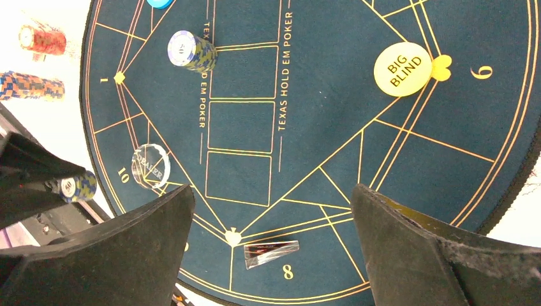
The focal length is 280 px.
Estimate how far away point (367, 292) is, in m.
0.29
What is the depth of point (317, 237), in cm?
30.6
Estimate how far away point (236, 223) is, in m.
0.34
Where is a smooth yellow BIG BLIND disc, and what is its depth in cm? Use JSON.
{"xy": [402, 69], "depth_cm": 26.1}
